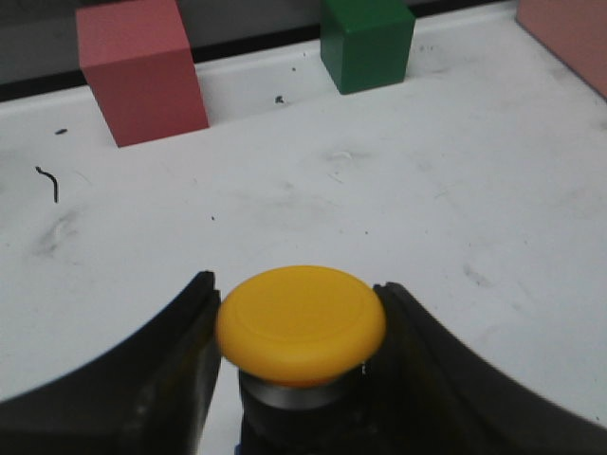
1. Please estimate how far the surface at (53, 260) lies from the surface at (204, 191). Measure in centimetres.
The distance separating the surface at (53, 260) and the surface at (204, 191) is roughly 8.7 cm.
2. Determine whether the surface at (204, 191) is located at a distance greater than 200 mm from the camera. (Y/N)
Y.
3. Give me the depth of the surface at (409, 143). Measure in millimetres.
The depth of the surface at (409, 143) is 300 mm.
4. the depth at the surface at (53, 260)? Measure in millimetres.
From where the picture was taken, the surface at (53, 260) is about 248 mm away.
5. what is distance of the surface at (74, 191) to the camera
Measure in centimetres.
The surface at (74, 191) lies at roughly 27.8 cm from the camera.
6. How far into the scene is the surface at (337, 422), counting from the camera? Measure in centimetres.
The surface at (337, 422) lies at roughly 9.8 cm from the camera.
